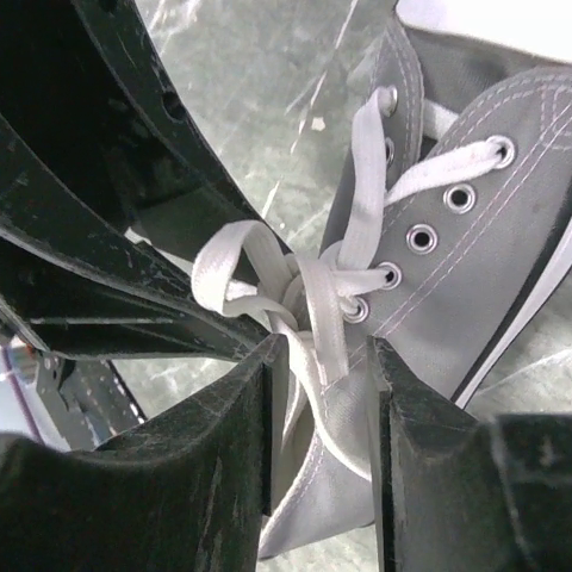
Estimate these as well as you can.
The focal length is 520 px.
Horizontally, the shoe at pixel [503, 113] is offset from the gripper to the right.
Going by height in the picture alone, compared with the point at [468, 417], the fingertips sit higher.
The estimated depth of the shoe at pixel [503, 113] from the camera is 14.1 cm.
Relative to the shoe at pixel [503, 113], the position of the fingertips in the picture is lower.
